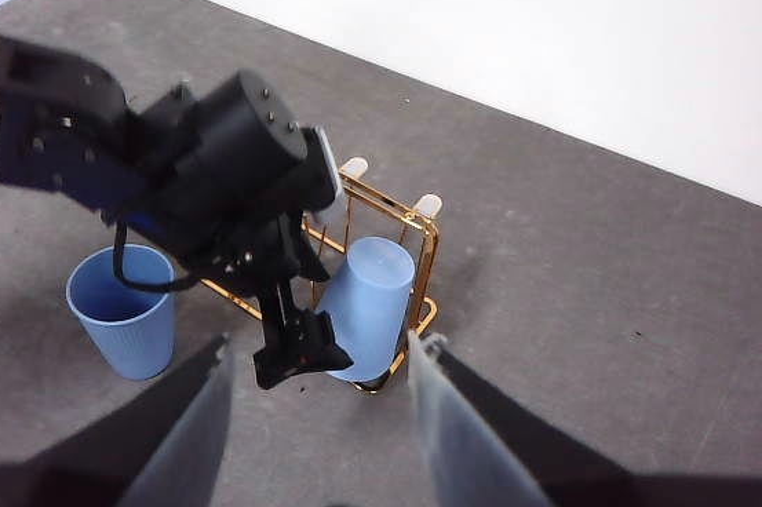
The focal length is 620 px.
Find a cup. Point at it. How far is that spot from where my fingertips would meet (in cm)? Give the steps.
Where the fingertips would meet: pixel (331, 350), depth ≈ 13.4 cm
Cup: pixel (365, 301), depth ≈ 47.5 cm
Forward = object depth − fingertip depth = 47.5 − 13.4 = 34.1 cm
Right of the fingertips ≈ 2.6 cm
Down from the fingertips ≈ 2.8 cm
Distance = √(forward² + right² + down²) = √(34.1² + 2.6² + 2.8²) = 34.3 cm
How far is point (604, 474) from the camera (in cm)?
7.7
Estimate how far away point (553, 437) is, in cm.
9.0
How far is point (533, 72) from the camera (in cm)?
82.8
